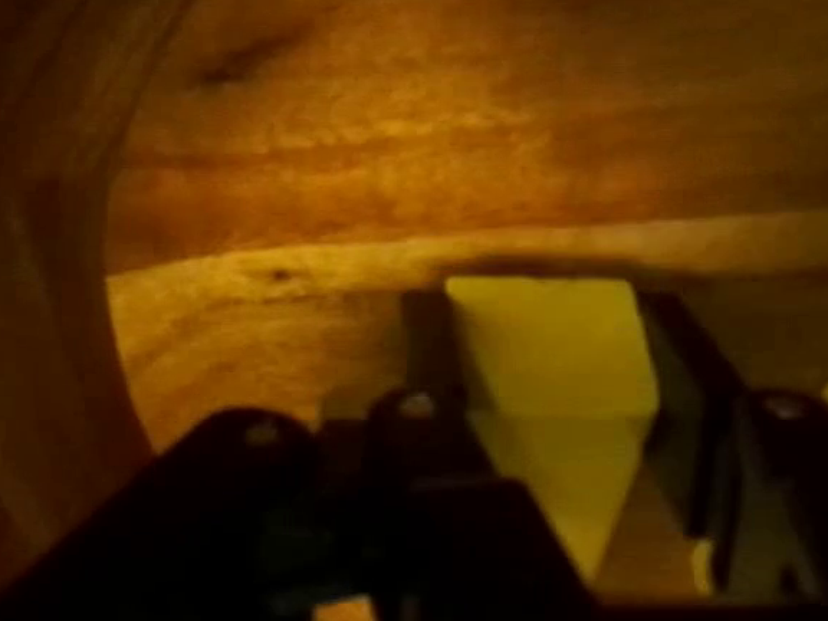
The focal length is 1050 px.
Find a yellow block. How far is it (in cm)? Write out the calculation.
Pixel: (551, 331)
Opposite edges: (540, 279), (596, 571)
Span in the image = sqrt((596 - 540)**2 + (571 - 279)**2) = 297 px
Physical span ~ 5.1 cm
Depth = focal length * physical span / span in the image = 1050 * 5.1 / 297 = 18.0 cm
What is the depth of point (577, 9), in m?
0.164
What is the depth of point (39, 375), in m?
0.183
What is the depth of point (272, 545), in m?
0.116
